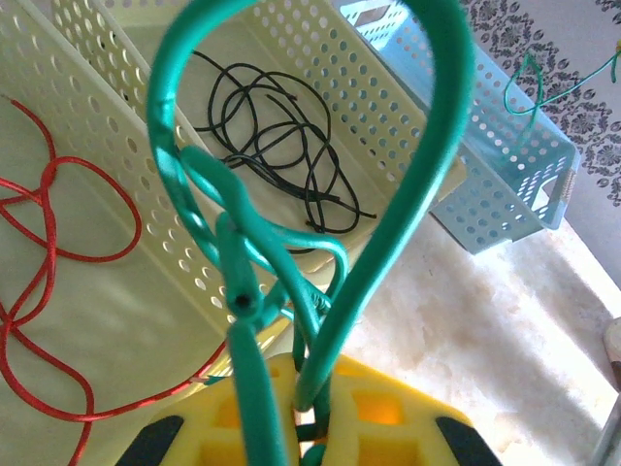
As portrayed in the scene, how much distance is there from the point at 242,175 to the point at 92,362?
0.561 feet

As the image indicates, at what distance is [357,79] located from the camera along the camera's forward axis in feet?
1.15

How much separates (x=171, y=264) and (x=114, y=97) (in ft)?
0.33

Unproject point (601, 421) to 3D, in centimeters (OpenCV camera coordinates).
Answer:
(29.6, 18.5, 37.7)

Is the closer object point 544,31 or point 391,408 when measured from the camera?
point 391,408

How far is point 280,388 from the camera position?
74 millimetres

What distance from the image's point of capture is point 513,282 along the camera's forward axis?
16.48 inches

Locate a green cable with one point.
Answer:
[413,199]

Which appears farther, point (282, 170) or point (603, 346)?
point (603, 346)

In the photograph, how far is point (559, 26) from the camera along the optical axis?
1.820ft

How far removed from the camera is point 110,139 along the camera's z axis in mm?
209

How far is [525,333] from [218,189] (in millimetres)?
418

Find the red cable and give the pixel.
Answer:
[44, 184]

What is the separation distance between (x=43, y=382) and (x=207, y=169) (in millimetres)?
192

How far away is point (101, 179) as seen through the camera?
24.0 cm

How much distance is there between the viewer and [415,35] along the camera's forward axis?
505 mm

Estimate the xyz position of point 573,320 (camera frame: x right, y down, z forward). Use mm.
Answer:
(313, 98, 438)

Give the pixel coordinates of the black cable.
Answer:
(281,155)

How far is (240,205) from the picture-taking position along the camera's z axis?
62 millimetres
